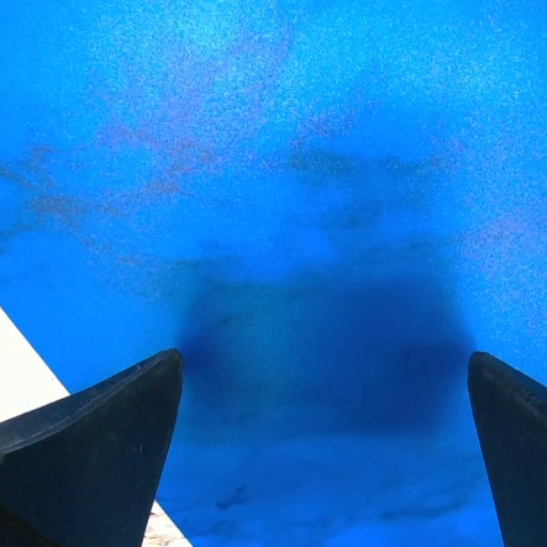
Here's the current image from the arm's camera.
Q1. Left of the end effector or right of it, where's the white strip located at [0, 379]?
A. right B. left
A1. B

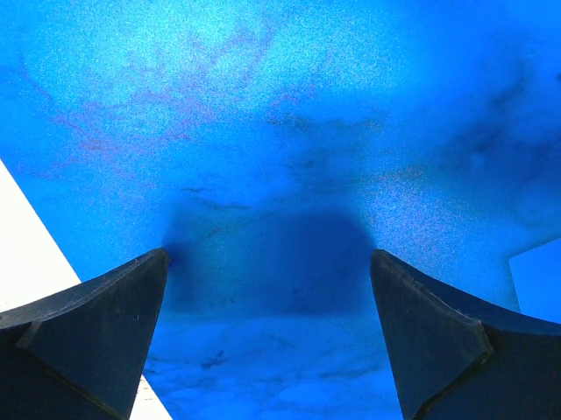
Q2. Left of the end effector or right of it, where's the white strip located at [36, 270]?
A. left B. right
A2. A

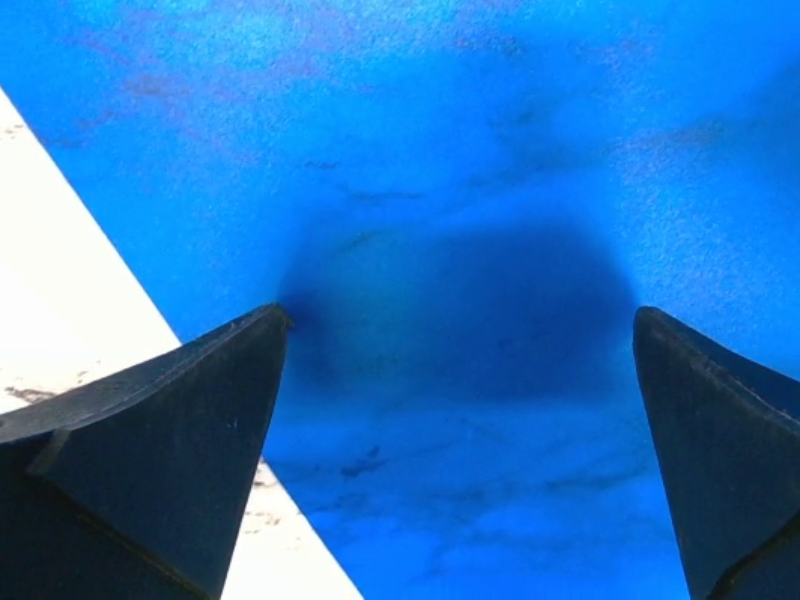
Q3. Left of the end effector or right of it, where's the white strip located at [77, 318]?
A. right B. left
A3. B

